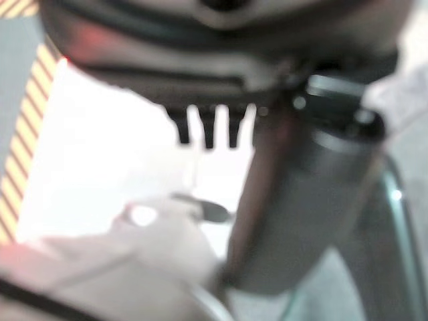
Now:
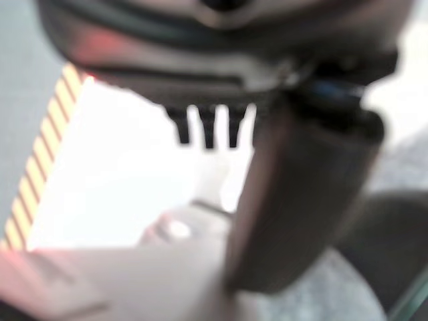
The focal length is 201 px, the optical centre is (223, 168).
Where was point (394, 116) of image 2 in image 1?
hidden
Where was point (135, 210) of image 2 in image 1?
[113, 212]
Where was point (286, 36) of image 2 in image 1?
on the gripper
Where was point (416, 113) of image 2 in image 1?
hidden
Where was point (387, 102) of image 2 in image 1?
hidden
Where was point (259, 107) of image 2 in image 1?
on the gripper
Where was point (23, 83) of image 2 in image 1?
out of view
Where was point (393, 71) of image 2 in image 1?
on the gripper
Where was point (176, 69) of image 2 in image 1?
on the gripper
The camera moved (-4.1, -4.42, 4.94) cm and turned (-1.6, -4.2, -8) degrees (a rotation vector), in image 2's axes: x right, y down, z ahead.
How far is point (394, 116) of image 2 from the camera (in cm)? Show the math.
Same point in image 1: hidden, so can't triangulate
Estimated depth ≈ 46.6 cm
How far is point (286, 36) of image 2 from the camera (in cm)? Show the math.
Same point in image 1: it moves with the camera, so can't triangulate
Estimated depth ≈ 4.0 cm
